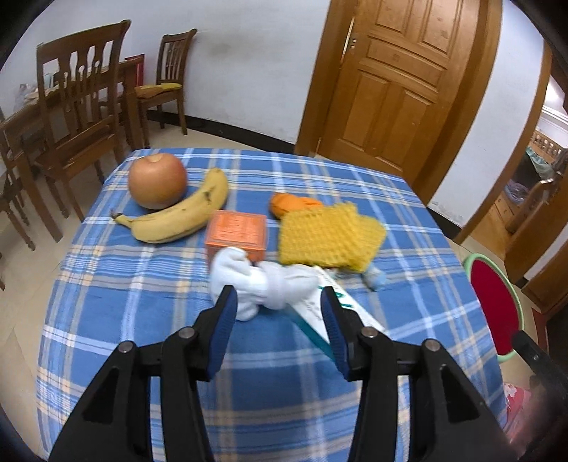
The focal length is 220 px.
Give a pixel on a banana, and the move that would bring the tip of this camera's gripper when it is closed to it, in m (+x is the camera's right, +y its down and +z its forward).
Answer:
[177, 216], offset (-0.100, -0.053, 0.062)

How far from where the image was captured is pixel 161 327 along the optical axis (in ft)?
0.489

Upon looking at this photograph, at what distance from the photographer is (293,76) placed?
42.33 inches

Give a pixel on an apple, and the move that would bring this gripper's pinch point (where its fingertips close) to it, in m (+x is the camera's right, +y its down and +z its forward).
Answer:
(157, 182), offset (-0.131, -0.091, 0.069)

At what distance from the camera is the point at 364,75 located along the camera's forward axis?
1.073 m

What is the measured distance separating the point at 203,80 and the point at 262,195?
1611 mm

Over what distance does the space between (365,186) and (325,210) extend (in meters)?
0.193

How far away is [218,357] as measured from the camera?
0.077 meters

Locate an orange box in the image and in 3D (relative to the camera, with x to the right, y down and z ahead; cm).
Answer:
(238, 234), at (-3.5, -0.1, 17.5)

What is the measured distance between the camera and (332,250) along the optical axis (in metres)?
0.192

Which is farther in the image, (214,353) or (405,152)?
(405,152)

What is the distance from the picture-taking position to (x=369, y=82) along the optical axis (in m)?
1.089

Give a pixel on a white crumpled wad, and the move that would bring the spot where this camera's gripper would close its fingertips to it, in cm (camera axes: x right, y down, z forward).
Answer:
(265, 284), offset (-1.1, -0.2, 1.1)

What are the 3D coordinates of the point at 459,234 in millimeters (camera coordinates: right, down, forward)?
(1271, -5, 1182)

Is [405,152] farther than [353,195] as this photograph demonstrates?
Yes

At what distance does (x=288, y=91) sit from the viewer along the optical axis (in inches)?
45.52

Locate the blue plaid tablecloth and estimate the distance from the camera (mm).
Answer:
(141,302), 158 mm

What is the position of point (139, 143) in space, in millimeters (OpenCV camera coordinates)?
(-853, -552, 1017)

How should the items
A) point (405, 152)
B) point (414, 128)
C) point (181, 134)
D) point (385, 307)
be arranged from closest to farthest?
point (385, 307), point (414, 128), point (405, 152), point (181, 134)

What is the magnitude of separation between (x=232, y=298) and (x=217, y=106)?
171.4 cm

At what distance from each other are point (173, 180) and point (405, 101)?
4.858 ft

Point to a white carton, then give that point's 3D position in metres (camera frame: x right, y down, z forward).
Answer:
(312, 305), at (0.025, 0.057, 0.170)

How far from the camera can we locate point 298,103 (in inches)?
46.78
